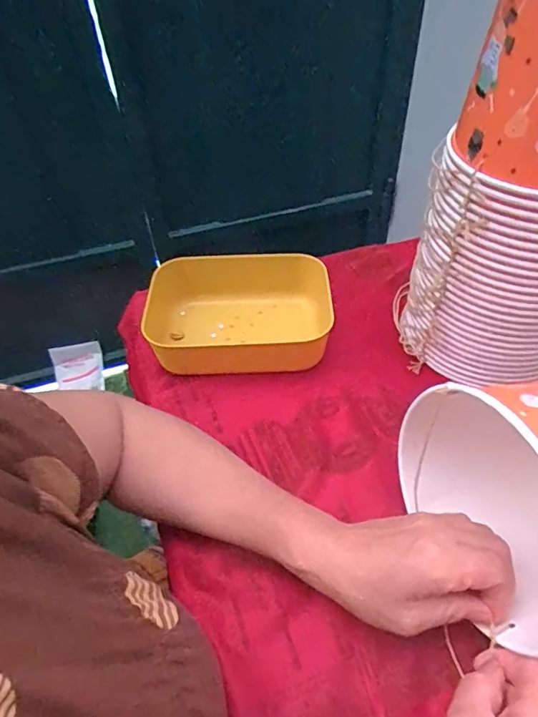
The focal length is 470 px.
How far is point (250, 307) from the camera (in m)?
0.481
